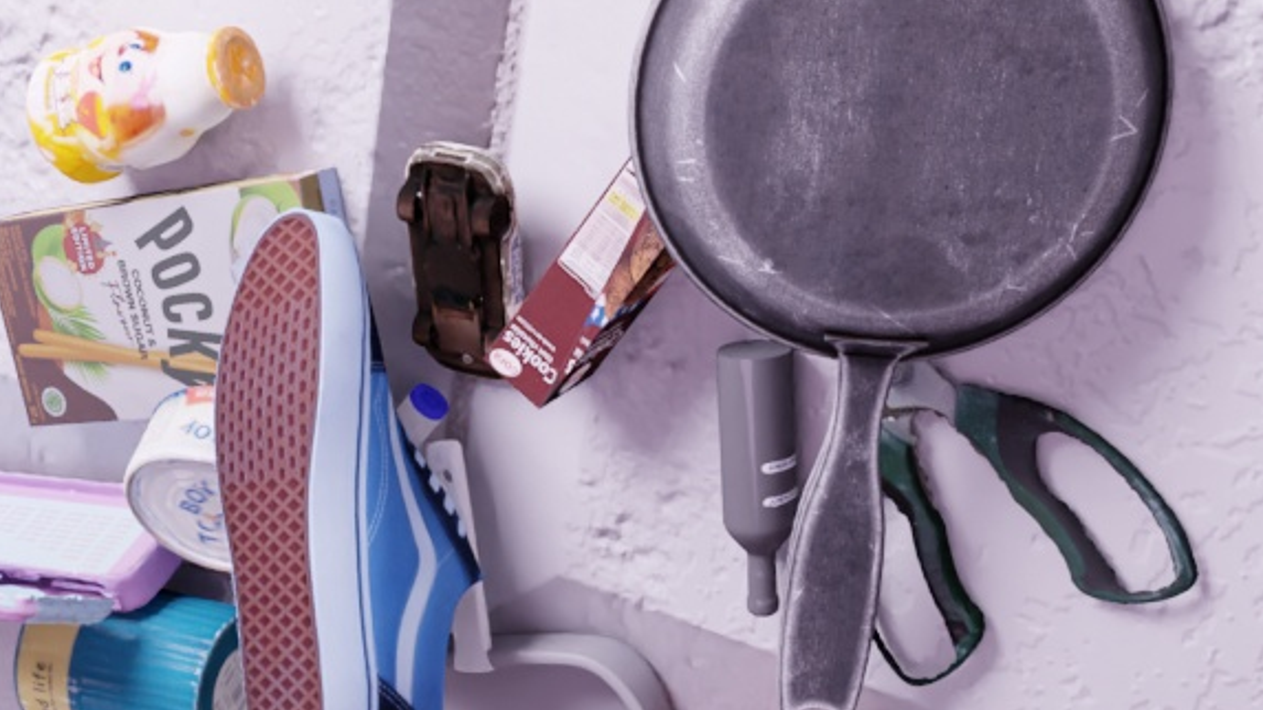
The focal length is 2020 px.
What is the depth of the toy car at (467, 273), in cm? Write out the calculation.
Endpoints: (450, 142), (474, 376)
Actual size ≈ 9.9 cm
Apparent size = √((474 − 450)² + (376 − 142)²) = 235 px
Distance = focal length × actual size / apparent size = 2020 × 9.9 / 235 = 85.1 cm
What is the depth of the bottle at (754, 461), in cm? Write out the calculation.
Endpoints: (754, 339), (765, 616)
Actual size ≈ 11.2 cm
Apparent size = √((765 − 754)² + (616 − 339)²) = 277 px
Distance = focal length × actual size / apparent size = 2020 × 11.2 / 277 = 81.7 cm
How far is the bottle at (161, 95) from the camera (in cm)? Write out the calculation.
Endpoints: (29, 128), (264, 63)
Actual size ≈ 10.7 cm
Apparent size = √((264 − 29)² + (128 − 63)²) = 244 px
Distance = focal length × actual size / apparent size = 2020 × 10.7 / 244 = 88.6 cm
